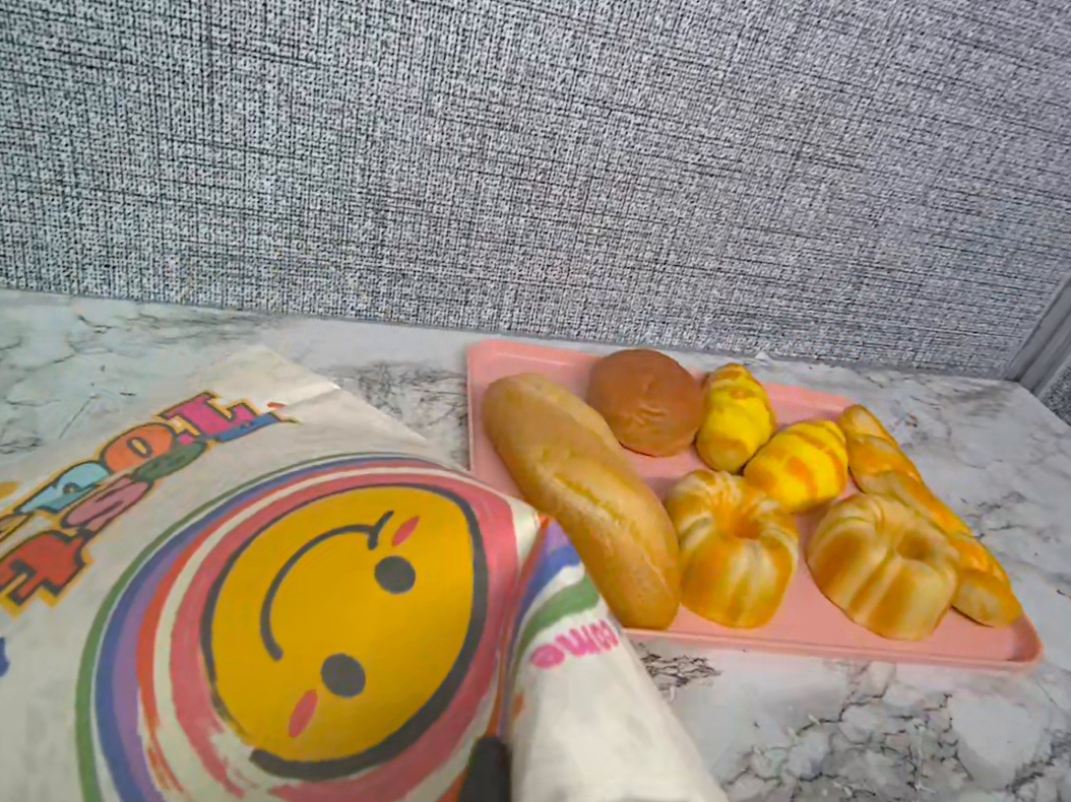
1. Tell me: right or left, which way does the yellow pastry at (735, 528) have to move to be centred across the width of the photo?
left
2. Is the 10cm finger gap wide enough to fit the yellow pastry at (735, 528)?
yes
